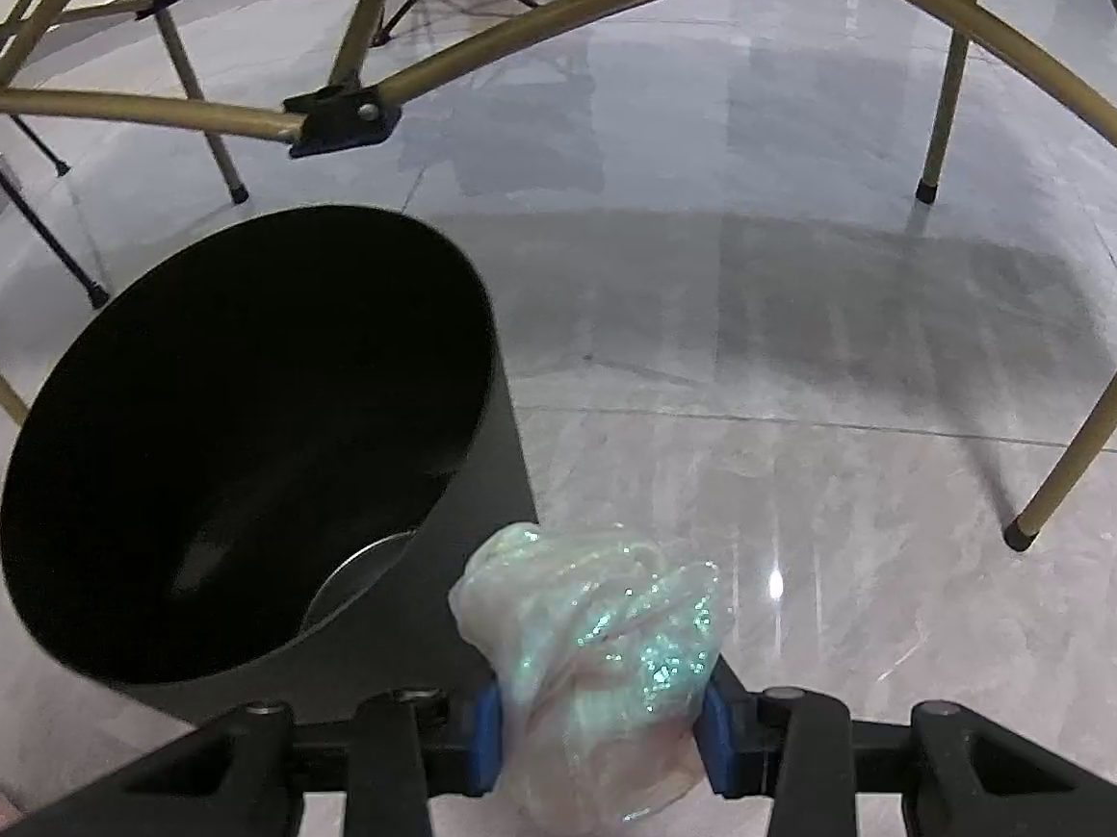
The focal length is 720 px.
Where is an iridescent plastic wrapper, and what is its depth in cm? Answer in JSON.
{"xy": [598, 633], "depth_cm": 11.9}
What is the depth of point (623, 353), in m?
0.58
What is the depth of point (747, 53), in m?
0.88
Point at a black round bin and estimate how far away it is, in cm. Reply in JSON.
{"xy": [255, 477], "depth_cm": 38.3}
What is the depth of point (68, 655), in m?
0.19
